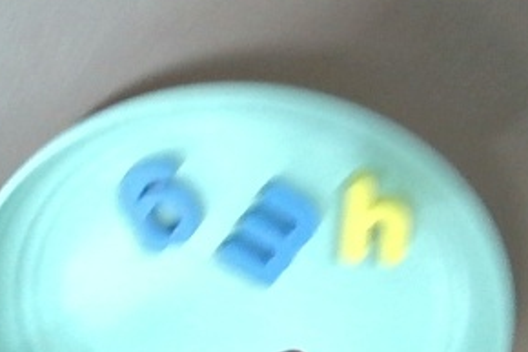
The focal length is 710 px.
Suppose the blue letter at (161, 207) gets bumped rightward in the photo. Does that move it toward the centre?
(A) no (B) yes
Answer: (B)
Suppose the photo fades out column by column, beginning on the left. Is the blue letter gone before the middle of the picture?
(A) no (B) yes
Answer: (B)
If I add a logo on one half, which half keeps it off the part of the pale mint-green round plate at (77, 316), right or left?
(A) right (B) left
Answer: (A)
